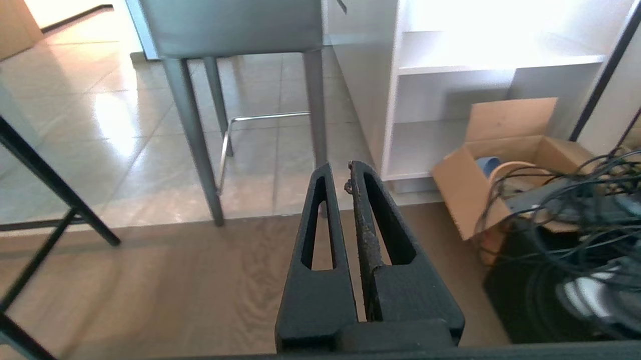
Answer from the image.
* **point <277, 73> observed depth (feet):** 7
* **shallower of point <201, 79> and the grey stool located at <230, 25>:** grey stool located at <230, 25>
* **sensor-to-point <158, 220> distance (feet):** 4
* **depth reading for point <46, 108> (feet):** 6
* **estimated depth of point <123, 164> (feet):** 4
